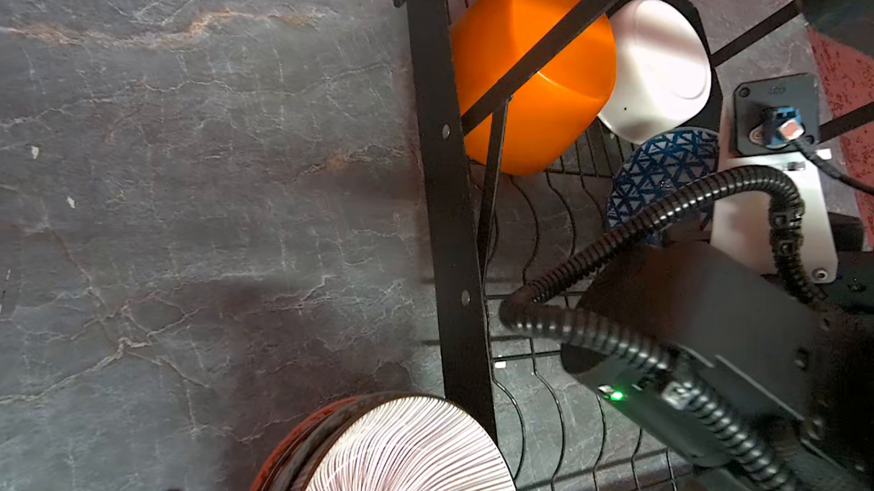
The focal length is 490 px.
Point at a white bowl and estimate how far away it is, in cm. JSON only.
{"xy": [661, 93], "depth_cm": 37.2}
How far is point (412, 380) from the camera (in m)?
0.303
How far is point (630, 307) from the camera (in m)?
0.170
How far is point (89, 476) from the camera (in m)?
0.220
